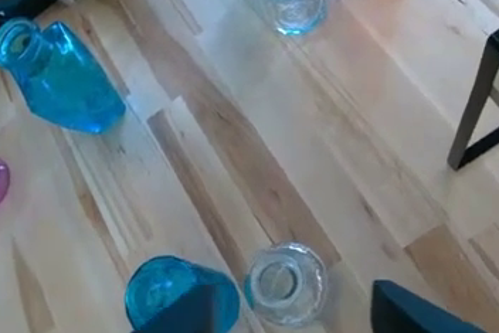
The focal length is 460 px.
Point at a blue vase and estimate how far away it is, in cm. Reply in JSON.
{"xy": [70, 94], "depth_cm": 41.4}
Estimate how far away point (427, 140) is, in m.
0.383
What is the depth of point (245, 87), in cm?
44.8
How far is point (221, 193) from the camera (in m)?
0.431
